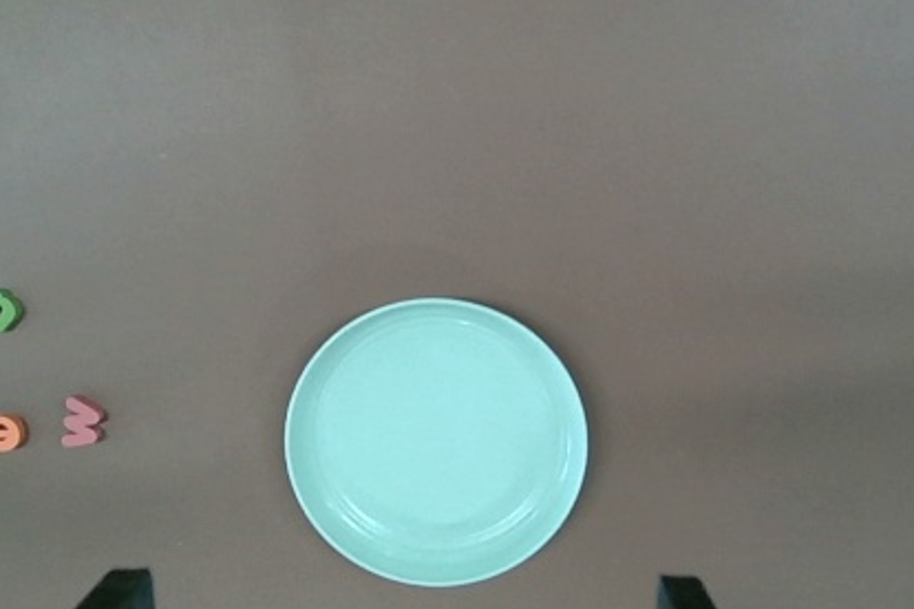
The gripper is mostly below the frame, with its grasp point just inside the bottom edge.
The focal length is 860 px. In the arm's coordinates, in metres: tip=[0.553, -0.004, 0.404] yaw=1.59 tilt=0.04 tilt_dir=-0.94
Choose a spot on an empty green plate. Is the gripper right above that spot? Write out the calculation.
Empty green plate: at (438, 442)
Going straight down, the gripper lands at: (468, 288)
Error right in the image ≈ -0.022 m
Error up in the image ≈ -0.105 m
Image right, in the arm's axes = (cos(yaw), sin(yaw)) = (cos(1.59), sin(1.59)) = (-0.019, 1.000)
Image up, in the arm's axes = (-sin(yaw), cos(yaw)) = (-1.000, -0.019)
Move = error right × image right + error up × image up = -0.022 × (-0.019, 1.000) + (-0.105) × (-1.000, -0.019) = (0.105, -0.020) m
New position = tip + move = (0.553, -0.004) + (0.105, -0.020) = (0.658, -0.024) m
Distance to move = √(0.105² + (-0.020)²) = 0.107 m
Lined up (within 0.02 m)? 0.107 ≥ 0.02, so no
